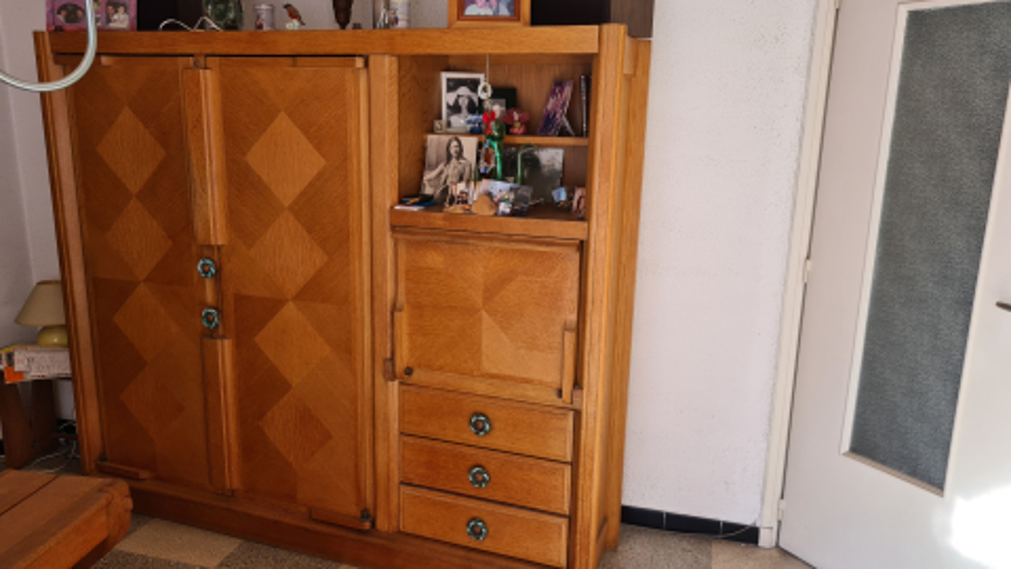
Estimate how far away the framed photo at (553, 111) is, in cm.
231.1
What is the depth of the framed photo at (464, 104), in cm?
238.1
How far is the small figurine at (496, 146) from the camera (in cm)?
224.4
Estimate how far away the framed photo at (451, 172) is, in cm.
232.0
